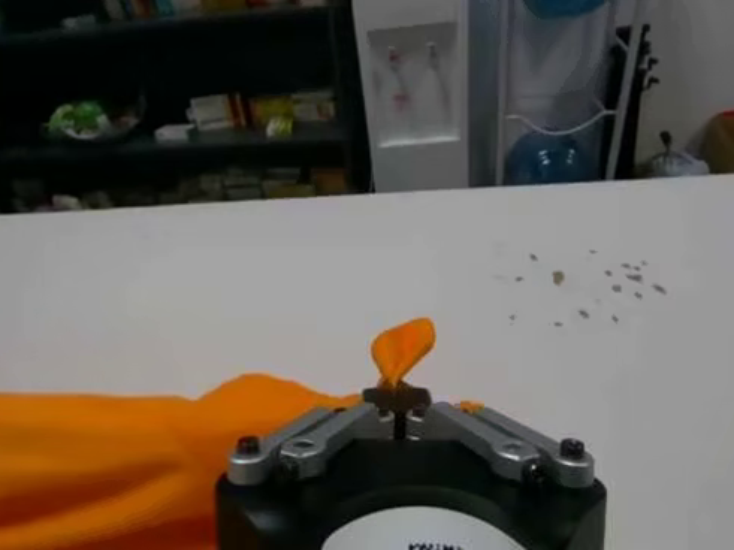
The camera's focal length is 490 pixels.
Query: Please tell me the depth of the spot at x=544, y=206 as seen from the camera.
A: 0.31 meters
B: 0.46 meters
Result: B
Query: Distance, the spot at x=444, y=381 to the spot at x=129, y=195?
A: 1.36 meters
B: 2.05 meters
Result: B
Query: how far away is the spot at x=129, y=195 from the camera in this shot
A: 2.04 meters
B: 0.73 meters
C: 1.22 meters
D: 0.44 meters
Result: A
